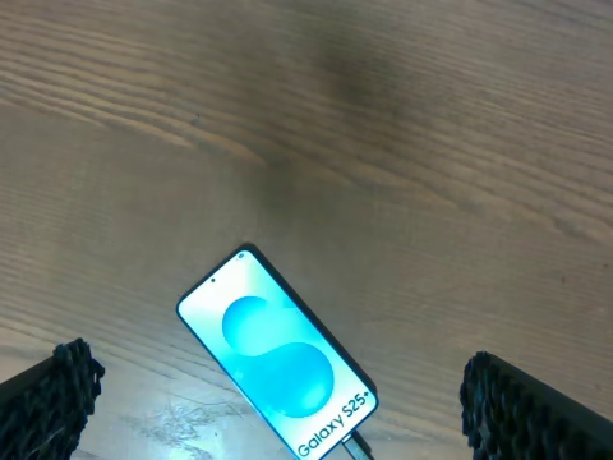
From the lens, the spot at [180, 441] is about 30.3 cm away.
The depth of the spot at [127, 214] is 32.3 cm.
A string stretched from the spot at [432, 428] to the spot at [249, 92] would measure 30.4 cm.
The distance of the spot at [364, 283] from the spot at [429, 180] is about 10.1 cm.
